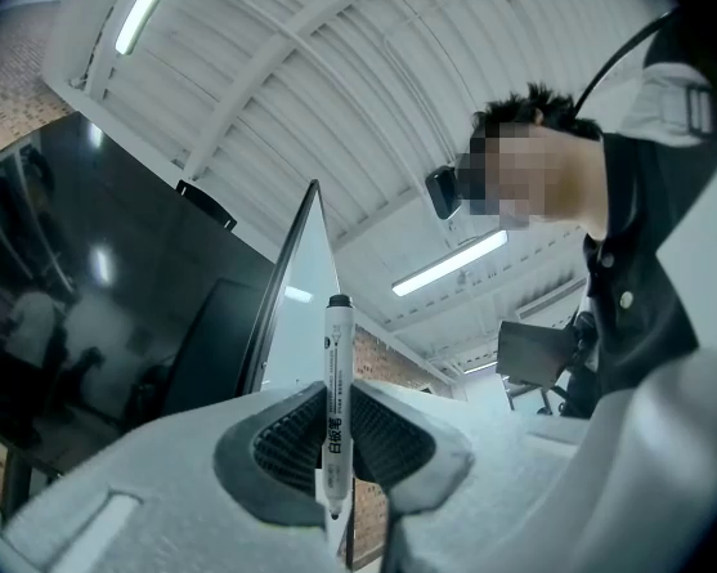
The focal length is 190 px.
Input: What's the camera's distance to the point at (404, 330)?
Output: 3.11 metres
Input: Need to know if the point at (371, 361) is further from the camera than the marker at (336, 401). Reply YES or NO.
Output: YES
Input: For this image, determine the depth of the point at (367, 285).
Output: 2.54 metres
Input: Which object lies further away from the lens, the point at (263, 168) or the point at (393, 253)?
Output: The point at (393, 253)
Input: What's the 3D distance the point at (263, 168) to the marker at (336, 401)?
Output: 1.94 metres
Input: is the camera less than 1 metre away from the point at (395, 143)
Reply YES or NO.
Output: NO
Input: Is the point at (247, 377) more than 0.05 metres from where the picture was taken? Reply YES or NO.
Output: YES
